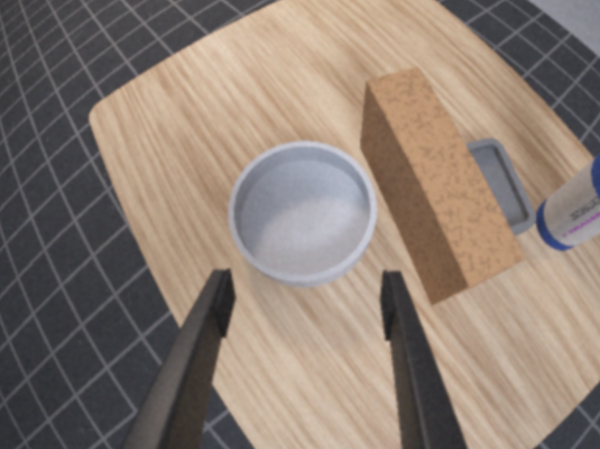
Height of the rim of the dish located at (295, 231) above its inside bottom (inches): 0.8
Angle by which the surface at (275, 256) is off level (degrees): 0
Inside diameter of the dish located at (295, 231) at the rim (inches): 3.6
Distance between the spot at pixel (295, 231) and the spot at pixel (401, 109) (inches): 4.4
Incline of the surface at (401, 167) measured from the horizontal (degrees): 90
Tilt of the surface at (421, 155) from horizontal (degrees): 0
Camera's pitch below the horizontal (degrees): 71
